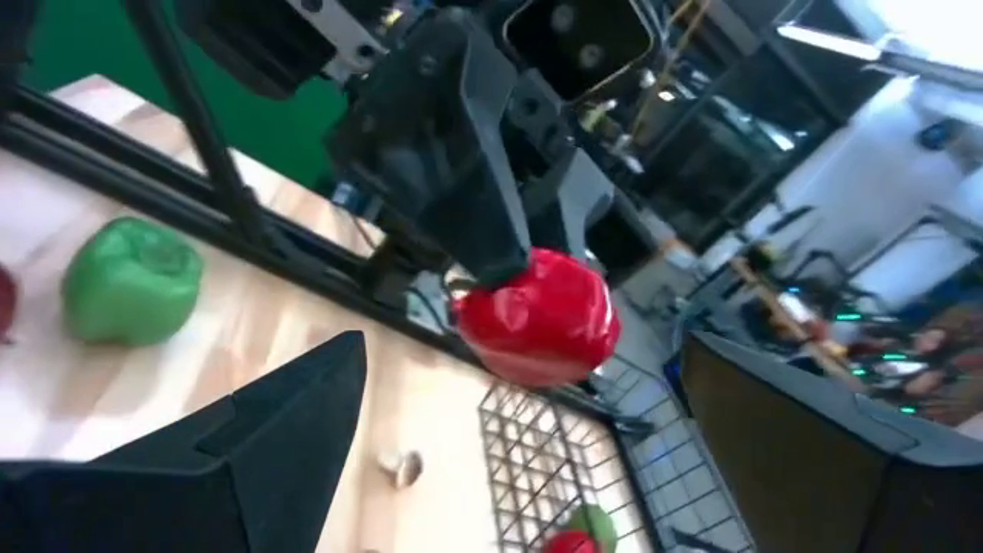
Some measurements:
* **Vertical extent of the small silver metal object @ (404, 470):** 2.3 centimetres
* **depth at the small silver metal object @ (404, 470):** 39.9 centimetres
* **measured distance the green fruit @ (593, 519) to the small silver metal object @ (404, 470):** 19.0 centimetres
